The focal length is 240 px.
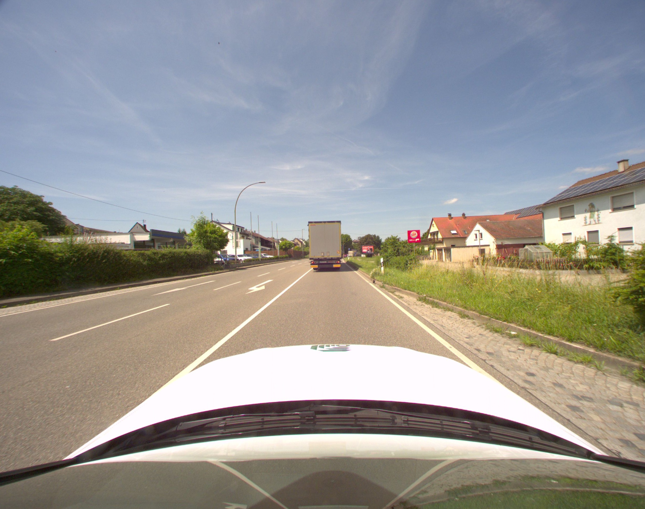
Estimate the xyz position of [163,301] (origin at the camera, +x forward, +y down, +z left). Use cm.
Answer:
(791, 158, 536)

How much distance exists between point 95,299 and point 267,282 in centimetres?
668

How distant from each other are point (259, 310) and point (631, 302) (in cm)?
694

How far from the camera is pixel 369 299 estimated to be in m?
7.85

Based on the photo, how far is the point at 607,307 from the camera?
13.9 feet

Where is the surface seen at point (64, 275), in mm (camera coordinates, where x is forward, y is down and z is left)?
(10747, 1013, 11679)

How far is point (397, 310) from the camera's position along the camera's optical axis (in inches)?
253

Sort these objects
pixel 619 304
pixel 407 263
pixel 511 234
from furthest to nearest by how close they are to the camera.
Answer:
pixel 511 234 > pixel 407 263 > pixel 619 304

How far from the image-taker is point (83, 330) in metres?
5.02

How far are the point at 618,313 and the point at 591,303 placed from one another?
0.42 metres

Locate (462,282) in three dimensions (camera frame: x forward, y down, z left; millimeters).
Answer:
(7994, 970, -4489)

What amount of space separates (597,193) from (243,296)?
31351 millimetres

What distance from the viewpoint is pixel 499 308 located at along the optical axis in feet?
17.2

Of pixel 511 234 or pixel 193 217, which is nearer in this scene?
pixel 193 217

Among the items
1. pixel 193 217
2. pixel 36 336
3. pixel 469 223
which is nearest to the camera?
pixel 36 336

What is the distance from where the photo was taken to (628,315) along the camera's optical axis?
3.86 m

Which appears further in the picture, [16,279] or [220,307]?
[16,279]

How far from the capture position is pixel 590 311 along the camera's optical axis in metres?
4.31

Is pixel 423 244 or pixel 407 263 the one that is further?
pixel 423 244

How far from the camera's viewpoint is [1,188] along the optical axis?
34.2 meters

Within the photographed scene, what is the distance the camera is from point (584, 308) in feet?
14.7

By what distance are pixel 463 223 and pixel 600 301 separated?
55292 millimetres

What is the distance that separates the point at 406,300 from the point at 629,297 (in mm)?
4739
